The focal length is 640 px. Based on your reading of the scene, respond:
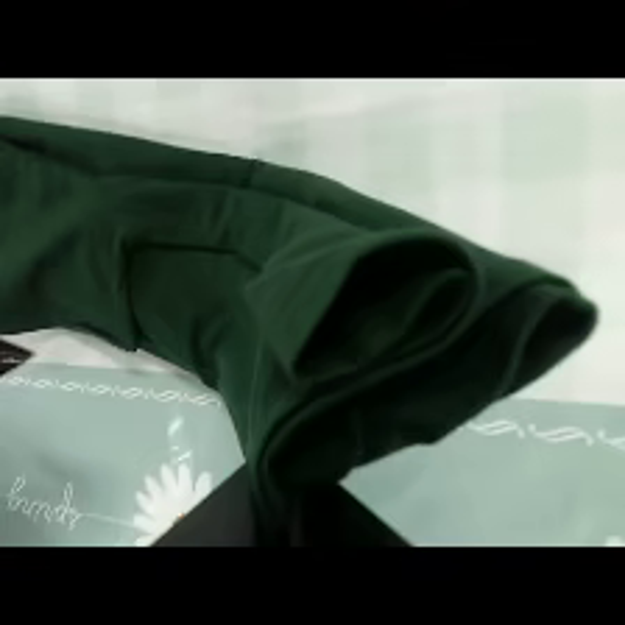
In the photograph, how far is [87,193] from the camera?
0.470 meters

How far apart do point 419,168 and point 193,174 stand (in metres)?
0.160

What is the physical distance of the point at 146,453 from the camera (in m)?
0.529

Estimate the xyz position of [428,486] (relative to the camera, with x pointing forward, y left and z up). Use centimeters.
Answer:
(40.0, -9.8, -8.7)

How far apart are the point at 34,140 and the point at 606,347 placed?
43.0cm

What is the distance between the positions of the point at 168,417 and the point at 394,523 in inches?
7.73

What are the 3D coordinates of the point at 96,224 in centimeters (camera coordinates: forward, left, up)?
(46.3, 12.7, 8.9)

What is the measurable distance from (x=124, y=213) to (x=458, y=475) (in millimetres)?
288

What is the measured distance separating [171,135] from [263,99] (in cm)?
7.9

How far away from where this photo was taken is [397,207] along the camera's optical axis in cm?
38.5

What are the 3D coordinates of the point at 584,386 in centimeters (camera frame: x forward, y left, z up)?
(34.6, -16.9, -2.1)

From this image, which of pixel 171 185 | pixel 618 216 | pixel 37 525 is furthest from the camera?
pixel 37 525

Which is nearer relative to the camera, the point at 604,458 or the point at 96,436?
the point at 604,458

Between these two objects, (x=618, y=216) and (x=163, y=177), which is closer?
(x=618, y=216)

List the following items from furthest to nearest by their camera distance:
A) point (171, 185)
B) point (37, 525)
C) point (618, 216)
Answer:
point (37, 525)
point (171, 185)
point (618, 216)

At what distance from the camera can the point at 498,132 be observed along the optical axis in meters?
0.353

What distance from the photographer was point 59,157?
19.52 inches

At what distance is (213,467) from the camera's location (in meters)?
0.495

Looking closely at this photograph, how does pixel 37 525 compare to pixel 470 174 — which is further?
pixel 37 525

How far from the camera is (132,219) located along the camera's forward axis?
45.4cm

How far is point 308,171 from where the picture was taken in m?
0.412

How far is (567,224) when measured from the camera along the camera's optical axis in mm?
341
